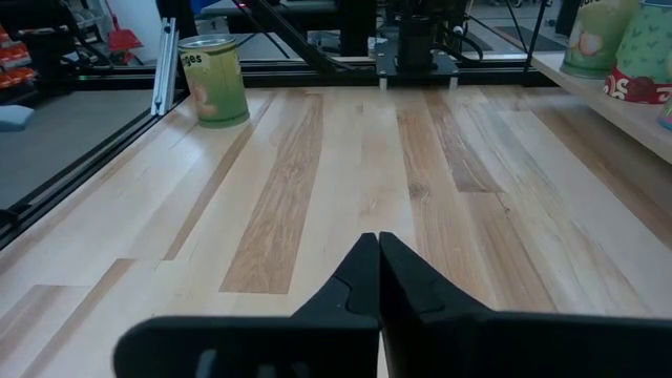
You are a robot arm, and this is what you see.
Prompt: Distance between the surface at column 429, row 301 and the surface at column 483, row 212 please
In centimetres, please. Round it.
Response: 24 centimetres

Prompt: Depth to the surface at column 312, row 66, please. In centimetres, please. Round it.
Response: 54 centimetres

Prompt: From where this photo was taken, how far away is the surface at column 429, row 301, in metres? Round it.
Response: 0.06 metres

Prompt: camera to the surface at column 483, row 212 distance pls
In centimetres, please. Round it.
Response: 28 centimetres

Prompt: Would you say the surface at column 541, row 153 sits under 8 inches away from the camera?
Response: no

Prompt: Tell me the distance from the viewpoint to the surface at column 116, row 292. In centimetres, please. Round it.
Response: 23 centimetres

